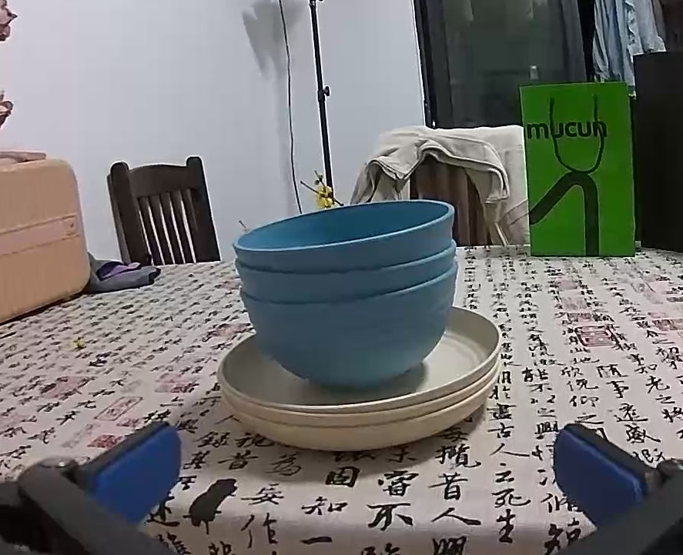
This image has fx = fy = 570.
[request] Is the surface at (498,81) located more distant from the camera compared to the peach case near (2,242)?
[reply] yep
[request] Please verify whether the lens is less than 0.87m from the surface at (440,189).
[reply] nope
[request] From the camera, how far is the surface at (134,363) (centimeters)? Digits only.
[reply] 56
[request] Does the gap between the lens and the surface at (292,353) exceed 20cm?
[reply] yep
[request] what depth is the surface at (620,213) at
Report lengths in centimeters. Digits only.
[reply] 81
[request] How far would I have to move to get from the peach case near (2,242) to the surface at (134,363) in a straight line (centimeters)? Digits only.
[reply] 39
